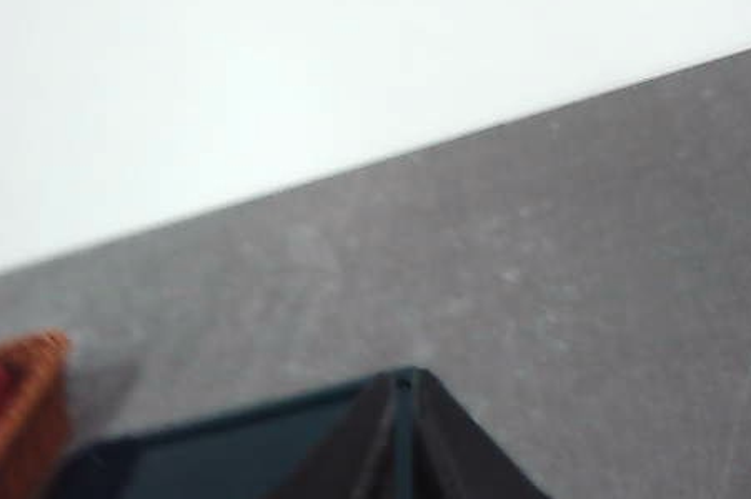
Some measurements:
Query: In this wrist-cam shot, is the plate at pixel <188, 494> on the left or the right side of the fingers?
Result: left
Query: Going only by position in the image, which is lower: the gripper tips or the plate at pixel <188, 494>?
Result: the plate at pixel <188, 494>
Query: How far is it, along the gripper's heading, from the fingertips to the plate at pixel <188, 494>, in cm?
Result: ~25.0 centimeters
